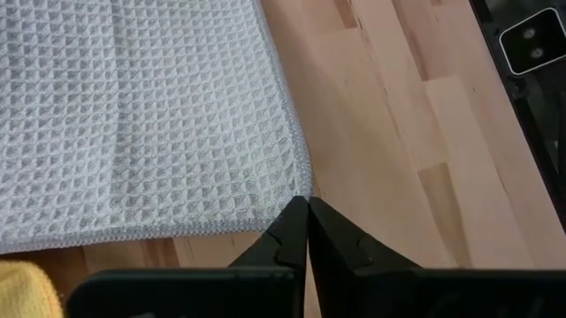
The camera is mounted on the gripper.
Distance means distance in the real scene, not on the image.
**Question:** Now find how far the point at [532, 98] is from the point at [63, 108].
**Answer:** 35.6 cm

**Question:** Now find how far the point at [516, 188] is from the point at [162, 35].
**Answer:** 28.8 cm

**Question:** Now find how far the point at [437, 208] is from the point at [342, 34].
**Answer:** 14.5 cm

